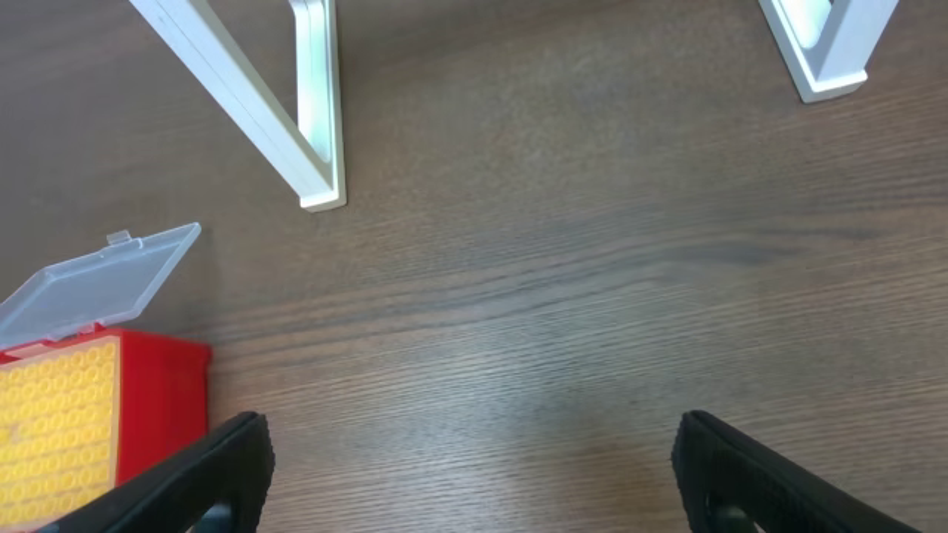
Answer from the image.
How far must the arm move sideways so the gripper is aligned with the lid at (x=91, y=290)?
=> 256 mm to the left
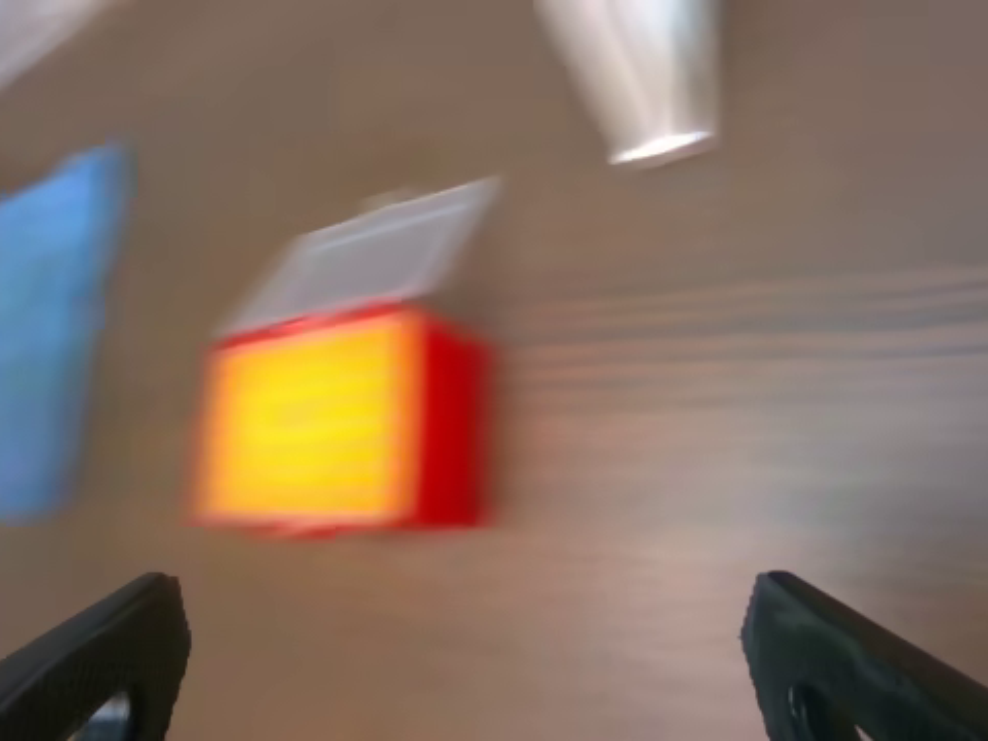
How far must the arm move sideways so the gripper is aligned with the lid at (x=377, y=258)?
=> 51 mm to the left
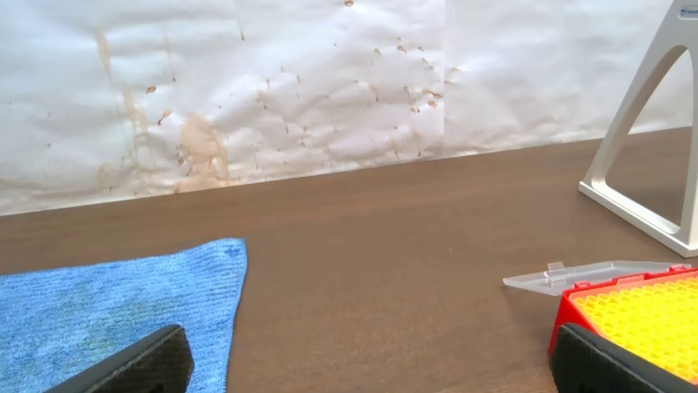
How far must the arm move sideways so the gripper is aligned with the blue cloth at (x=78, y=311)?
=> 286 mm to the left
